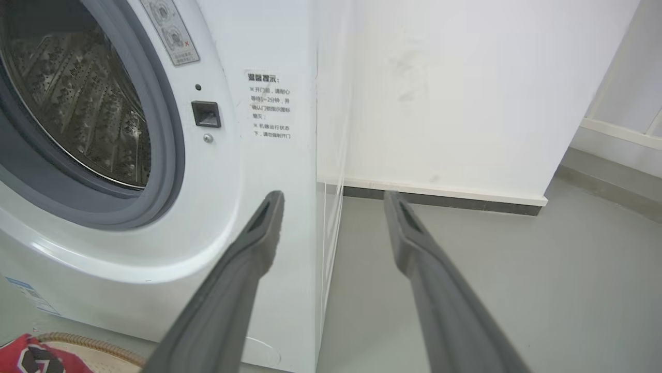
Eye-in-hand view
[INFO] far object the surface at <321, 98> vs the white wall near <439, 93>: The white wall near <439, 93>.
[INFO] far object the surface at <326, 338> vs the surface at <123, 204>: The surface at <326, 338>.
[INFO] far object the surface at <518, 301> vs the surface at <161, 220>: The surface at <518, 301>.
[INFO] far object the surface at <185, 248> vs the surface at <240, 53>: The surface at <185, 248>.
[INFO] Euclidean distance the surface at <123, 204> to the white wall near <439, 93>: 77.2 cm.
[INFO] the surface at <185, 248> to the surface at <240, 53> dist: 26.3 cm.
